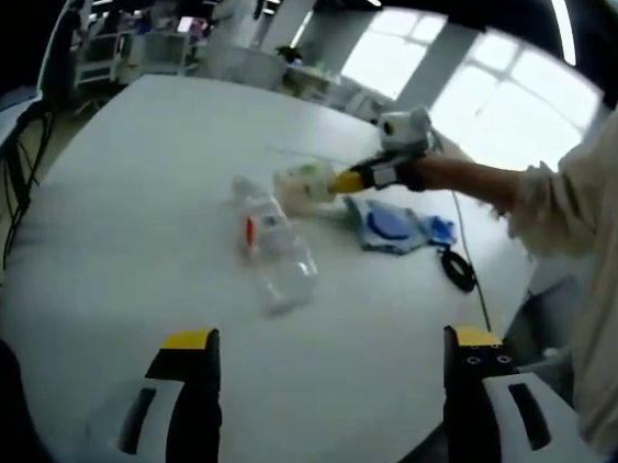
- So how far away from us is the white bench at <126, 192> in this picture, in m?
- The white bench at <126, 192> sits about 0.246 meters away.
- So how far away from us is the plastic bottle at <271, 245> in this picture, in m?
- The plastic bottle at <271, 245> sits about 0.239 meters away.
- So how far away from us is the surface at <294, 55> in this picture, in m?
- The surface at <294, 55> sits about 2.645 meters away.
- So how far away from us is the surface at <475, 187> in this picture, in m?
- The surface at <475, 187> sits about 0.312 meters away.
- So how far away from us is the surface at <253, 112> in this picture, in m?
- The surface at <253, 112> sits about 0.617 meters away.
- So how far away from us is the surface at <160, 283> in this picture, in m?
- The surface at <160, 283> sits about 0.196 meters away.
